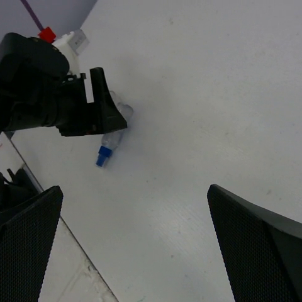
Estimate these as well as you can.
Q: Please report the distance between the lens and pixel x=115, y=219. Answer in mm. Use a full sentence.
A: The distance from the camera to pixel x=115, y=219 is 429 mm.
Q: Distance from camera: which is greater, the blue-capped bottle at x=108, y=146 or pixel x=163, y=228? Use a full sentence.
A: Of the blue-capped bottle at x=108, y=146 and pixel x=163, y=228, the one with the larger depth is the blue-capped bottle at x=108, y=146.
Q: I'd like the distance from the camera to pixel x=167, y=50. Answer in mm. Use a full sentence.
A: The depth of pixel x=167, y=50 is 489 mm.
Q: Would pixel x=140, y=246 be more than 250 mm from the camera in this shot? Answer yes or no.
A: yes
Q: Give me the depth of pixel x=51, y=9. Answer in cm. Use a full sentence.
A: Pixel x=51, y=9 has a depth from the camera of 65.6 cm.
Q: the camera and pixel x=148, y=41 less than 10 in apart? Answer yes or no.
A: no
